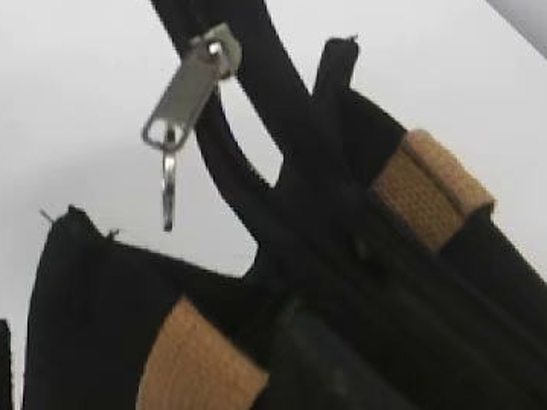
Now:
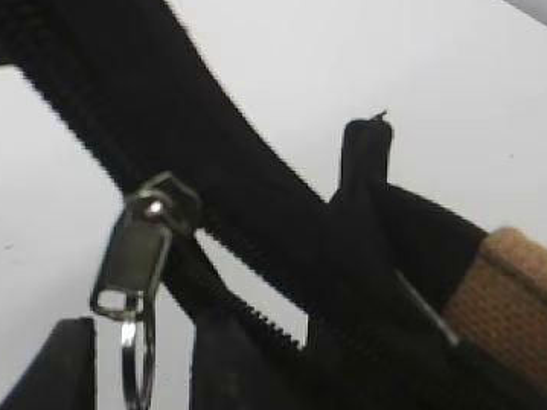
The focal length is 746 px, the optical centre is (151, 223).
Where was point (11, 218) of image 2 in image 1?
[22, 104]
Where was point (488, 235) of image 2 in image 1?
[408, 132]
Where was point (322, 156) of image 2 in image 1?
hidden
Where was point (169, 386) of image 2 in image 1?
hidden
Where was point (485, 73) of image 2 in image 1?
[449, 55]
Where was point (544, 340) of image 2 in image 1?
[430, 211]
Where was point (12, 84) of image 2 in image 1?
out of view
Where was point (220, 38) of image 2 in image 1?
out of view
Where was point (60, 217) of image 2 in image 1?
[65, 111]
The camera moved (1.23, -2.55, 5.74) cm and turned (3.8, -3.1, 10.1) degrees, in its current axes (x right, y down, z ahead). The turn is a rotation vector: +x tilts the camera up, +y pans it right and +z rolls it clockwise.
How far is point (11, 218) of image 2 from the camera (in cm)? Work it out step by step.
In image 1: (22, 104)
Lens distortion: small
Without the rotation = (22, 104) rotated by (-3.8, 3.1, -10.1) degrees = (50, 175)
Shift in y = 175 − 218 = -43 px
Pixels from centre = 175 − 223 = -48 px
Depth = (focal length × move down − pixels from centre × move ahead) ÷ shift = (746 × (-2.55) − (-48) × 5.74) ÷ (-43) = (-1902.3 − (-275.52)) ÷ (-43) = -1626.78 ÷ (-43) = 37.8 cm
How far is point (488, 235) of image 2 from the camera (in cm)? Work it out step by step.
In image 1: (408, 132)
Lens distortion: small
Without the rotation = (408, 132) rotated by (-3.8, 3.1, -10.1) degrees = (436, 133)
Shift in y = 133 − 235 = -102 px
Pixels from centre = 133 − 223 = -90 px
Depth = (focal length × move down − pixels from centre × move ahead) ÷ shift = (746 × (-2.55) − (-90) × 5.74) ÷ (-102) = (-1902.3 − (-516.6)) ÷ (-102) = -1385.7 ÷ (-102) = 13.6 cm
